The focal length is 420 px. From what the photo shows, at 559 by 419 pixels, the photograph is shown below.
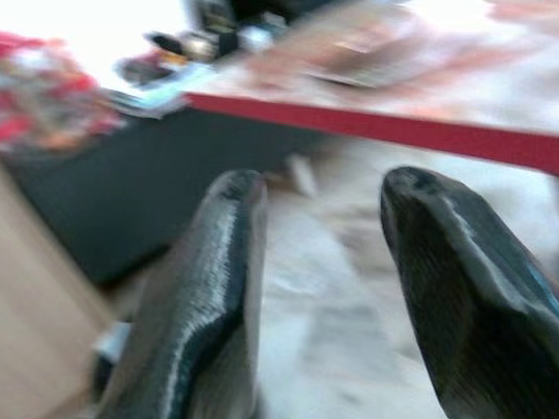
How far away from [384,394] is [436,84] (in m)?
0.72

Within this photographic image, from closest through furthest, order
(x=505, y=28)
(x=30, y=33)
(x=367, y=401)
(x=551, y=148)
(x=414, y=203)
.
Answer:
(x=414, y=203)
(x=551, y=148)
(x=505, y=28)
(x=367, y=401)
(x=30, y=33)

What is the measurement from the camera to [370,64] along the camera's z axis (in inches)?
13.02

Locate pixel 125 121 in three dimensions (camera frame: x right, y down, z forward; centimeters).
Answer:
(-37.3, -21.3, 102.1)

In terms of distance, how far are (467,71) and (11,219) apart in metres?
0.84

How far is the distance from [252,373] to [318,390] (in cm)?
87.1

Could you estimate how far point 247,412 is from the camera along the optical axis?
0.08 metres

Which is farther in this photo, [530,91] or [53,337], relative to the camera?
[53,337]

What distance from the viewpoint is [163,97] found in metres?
0.99

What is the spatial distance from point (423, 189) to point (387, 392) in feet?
2.81

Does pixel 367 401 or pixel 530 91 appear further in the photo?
pixel 367 401

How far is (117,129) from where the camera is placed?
3.254 feet

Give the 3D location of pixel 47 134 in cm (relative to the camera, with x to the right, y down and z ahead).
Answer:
(-54.9, -17.6, 99.5)

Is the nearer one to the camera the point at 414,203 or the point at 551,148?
the point at 414,203

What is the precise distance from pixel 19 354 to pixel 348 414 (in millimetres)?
687

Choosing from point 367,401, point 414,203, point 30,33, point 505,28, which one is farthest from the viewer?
point 30,33

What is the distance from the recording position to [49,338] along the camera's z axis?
2.944 feet

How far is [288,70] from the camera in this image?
409mm

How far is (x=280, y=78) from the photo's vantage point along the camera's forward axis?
0.40 m

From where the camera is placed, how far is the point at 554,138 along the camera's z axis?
198mm

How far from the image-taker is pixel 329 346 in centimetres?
95.3

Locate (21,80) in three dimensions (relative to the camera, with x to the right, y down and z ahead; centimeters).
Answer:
(-57.7, -28.8, 94.1)

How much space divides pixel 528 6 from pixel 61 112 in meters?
0.99
